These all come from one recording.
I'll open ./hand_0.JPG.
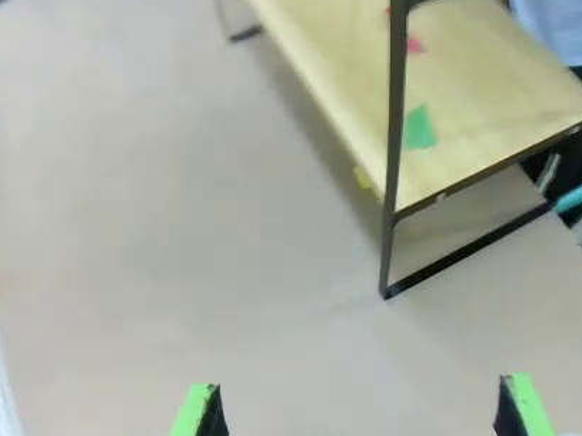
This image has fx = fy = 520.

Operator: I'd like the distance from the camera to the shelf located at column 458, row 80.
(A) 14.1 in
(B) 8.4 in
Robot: (A) 14.1 in
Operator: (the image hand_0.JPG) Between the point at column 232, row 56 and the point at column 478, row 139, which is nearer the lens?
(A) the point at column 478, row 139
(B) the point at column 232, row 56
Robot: (A) the point at column 478, row 139
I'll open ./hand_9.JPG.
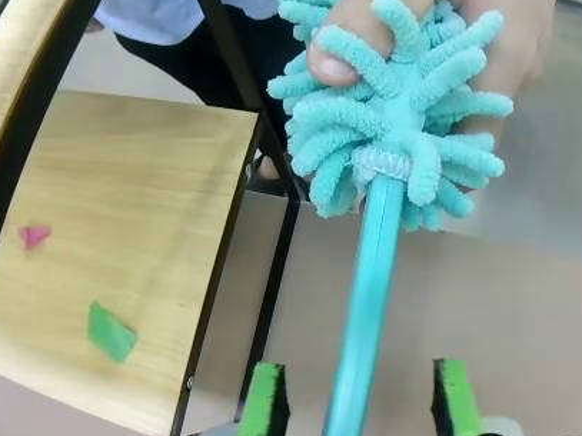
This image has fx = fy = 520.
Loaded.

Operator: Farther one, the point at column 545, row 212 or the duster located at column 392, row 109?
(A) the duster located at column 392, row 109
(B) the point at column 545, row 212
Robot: (B) the point at column 545, row 212
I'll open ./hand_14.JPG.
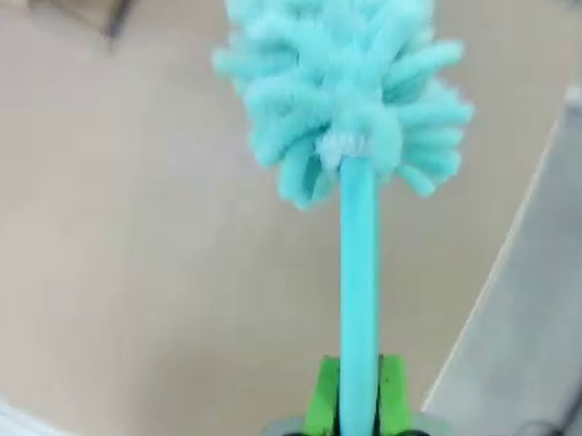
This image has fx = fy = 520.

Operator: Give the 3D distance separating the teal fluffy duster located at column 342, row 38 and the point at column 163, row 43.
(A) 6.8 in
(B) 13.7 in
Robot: (B) 13.7 in
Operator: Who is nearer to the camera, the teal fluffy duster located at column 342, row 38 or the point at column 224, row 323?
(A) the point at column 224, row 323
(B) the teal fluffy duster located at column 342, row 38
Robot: (B) the teal fluffy duster located at column 342, row 38
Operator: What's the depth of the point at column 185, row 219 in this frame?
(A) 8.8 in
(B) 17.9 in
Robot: (B) 17.9 in
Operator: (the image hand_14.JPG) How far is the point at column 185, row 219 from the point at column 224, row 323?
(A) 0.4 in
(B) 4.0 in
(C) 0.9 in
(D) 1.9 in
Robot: (B) 4.0 in
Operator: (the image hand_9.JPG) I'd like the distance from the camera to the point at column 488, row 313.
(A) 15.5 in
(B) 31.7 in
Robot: (A) 15.5 in
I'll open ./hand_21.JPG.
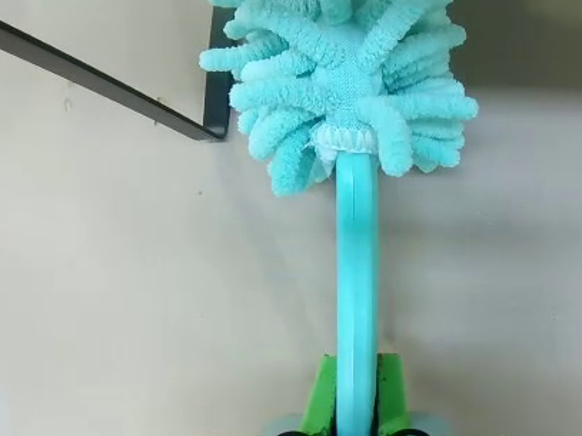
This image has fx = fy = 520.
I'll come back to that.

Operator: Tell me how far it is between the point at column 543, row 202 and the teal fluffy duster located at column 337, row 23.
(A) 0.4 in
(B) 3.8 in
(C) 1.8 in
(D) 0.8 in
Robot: (B) 3.8 in
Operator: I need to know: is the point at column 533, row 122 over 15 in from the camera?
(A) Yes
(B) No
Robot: (B) No
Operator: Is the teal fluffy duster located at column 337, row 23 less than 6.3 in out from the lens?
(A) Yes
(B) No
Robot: (A) Yes
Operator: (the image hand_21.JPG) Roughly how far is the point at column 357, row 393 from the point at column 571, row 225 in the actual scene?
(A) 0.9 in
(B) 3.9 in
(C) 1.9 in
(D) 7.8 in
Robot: (B) 3.9 in
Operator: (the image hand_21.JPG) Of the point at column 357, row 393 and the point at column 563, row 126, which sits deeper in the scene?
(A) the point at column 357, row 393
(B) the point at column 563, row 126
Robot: (B) the point at column 563, row 126
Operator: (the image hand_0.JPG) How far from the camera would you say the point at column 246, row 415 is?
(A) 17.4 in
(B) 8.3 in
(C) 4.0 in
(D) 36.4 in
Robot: (A) 17.4 in
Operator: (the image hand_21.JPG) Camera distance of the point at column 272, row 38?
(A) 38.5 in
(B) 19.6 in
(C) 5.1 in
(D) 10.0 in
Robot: (C) 5.1 in
